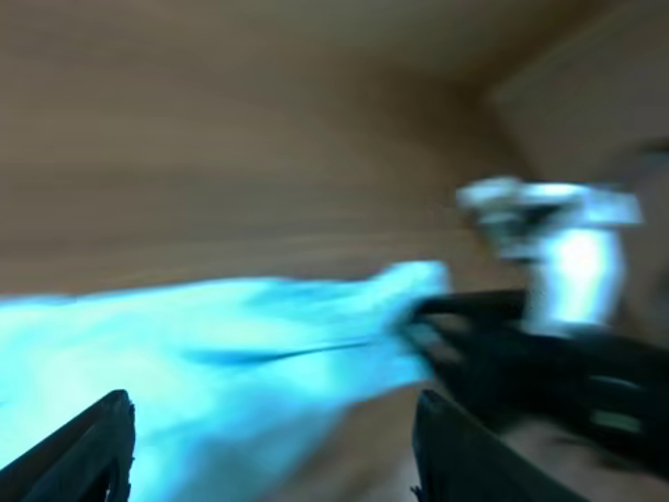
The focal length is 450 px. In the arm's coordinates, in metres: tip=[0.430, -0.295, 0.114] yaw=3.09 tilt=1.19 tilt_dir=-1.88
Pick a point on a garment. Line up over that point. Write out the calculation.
Garment: at (241, 357)
Going straight down, the gripper lands at: (110, 497)
Error right in the picture ≈ 0.053 m
Error up in the picture ≈ 0.072 m
Picture right, in the arm's axes = (cos(yaw), sin(yaw)) = (cos(3.09), sin(3.09)) = (-0.999, 0.052)
Picture up, in the arm's axes = (-sin(yaw), cos(yaw)) = (-0.052, -0.999)
Move = error right * picture right + error up * picture up = 0.053 * (-0.999, 0.052) + 0.072 * (-0.052, -0.999) = (-0.057, -0.069) m
Target = tip + move = (0.430, -0.295) + (-0.057, -0.069) = (0.373, -0.364) m
Distance to move = sqrt((-0.057)^2 + (-0.069)^2) = 0.089 m
Lined up before moving (within 0.02 m)? 0.089 >= 0.02, so no
